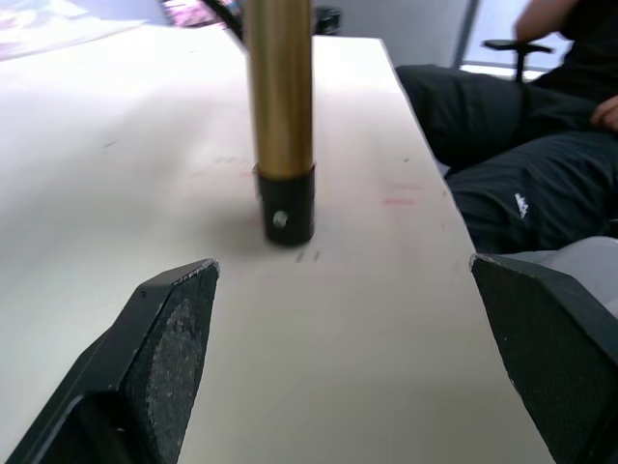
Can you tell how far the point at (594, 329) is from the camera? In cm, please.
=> 6.2
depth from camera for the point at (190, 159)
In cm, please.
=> 27.1
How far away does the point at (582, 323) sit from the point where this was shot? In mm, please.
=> 63
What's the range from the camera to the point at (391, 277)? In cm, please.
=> 18.6
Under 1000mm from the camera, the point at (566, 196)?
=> yes
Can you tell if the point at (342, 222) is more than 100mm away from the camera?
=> yes
